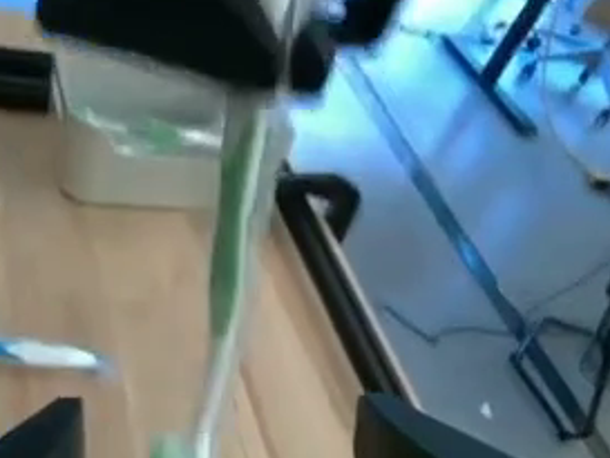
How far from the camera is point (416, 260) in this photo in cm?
228.4

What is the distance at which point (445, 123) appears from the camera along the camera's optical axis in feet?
10.098

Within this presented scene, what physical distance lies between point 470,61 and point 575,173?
0.752 metres

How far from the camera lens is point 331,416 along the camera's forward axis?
0.512 m

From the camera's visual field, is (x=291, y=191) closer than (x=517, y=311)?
Yes

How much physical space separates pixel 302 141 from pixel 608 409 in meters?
1.235

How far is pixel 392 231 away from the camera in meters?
2.352

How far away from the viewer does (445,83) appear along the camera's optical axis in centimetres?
338.2

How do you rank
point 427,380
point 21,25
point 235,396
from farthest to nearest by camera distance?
point 427,380, point 21,25, point 235,396

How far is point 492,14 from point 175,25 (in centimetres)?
407.7

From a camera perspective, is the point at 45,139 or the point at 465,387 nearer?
the point at 45,139

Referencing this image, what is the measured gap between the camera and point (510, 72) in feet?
12.074

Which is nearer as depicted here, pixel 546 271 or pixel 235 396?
pixel 235 396

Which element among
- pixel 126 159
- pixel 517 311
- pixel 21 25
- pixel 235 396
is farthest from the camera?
pixel 517 311

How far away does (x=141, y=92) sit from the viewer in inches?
26.09

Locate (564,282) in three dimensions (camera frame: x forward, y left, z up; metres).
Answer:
(2.504, -0.813, -0.180)

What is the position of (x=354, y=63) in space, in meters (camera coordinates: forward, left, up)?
(3.150, -0.184, 0.678)

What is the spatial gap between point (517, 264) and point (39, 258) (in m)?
2.151

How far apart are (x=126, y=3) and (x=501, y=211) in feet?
8.626

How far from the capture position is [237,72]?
0.523 ft

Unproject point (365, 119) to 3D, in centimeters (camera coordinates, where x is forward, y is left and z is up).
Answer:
(285.4, -21.0, 40.6)

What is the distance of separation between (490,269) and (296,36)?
2.305 m

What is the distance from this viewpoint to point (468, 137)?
10.054 feet
